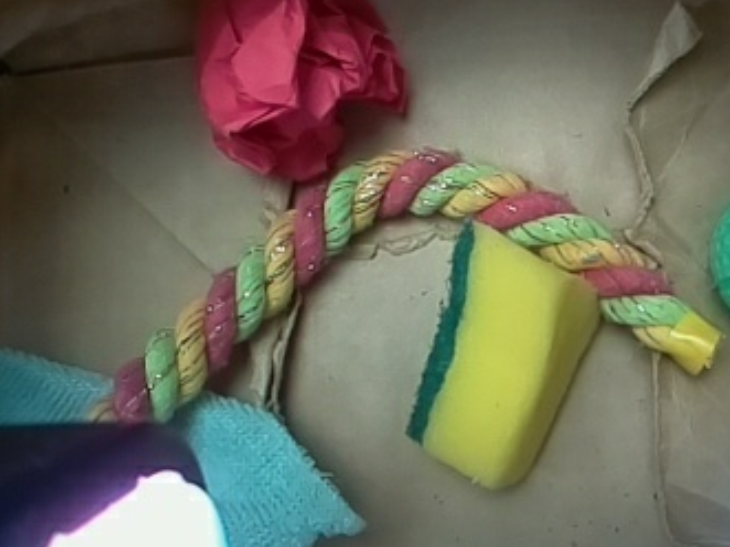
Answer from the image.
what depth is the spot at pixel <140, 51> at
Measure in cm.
Approx. 22.6 cm

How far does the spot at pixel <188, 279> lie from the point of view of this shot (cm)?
Approx. 21.5 cm

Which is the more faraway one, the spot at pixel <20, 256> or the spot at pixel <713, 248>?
The spot at pixel <20, 256>

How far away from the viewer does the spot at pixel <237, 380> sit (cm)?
Approx. 20.0 cm

